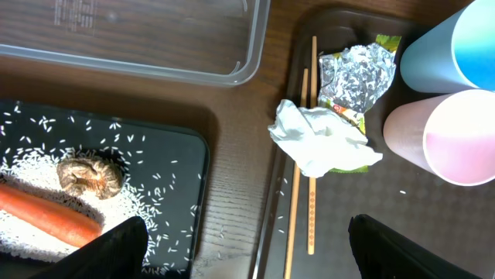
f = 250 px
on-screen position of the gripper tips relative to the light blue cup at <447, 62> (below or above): below
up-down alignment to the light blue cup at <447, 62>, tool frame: up: 4 centimetres
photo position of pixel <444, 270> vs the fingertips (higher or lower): lower
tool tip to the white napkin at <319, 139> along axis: 15 centimetres
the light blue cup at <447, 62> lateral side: right
